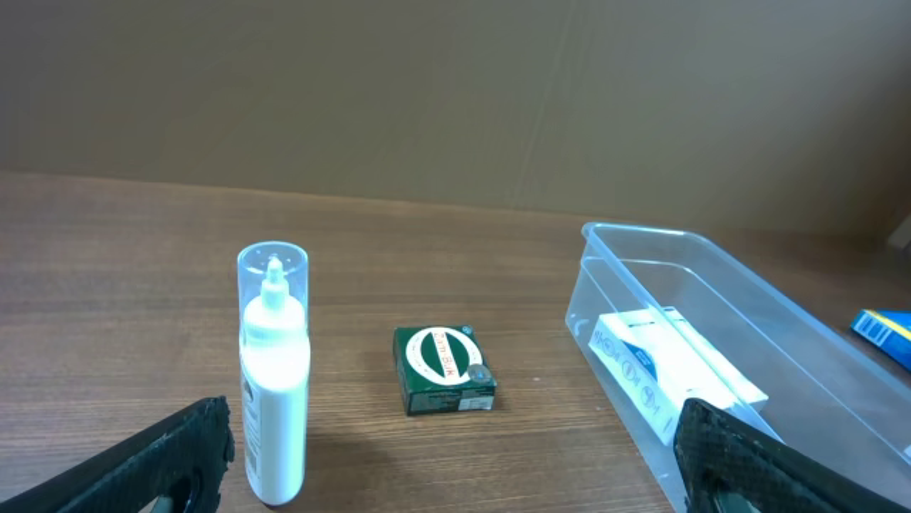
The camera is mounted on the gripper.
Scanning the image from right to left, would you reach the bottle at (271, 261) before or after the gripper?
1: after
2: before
1
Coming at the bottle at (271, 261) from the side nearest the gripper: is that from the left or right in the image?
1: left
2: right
2
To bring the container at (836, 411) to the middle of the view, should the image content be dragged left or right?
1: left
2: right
1
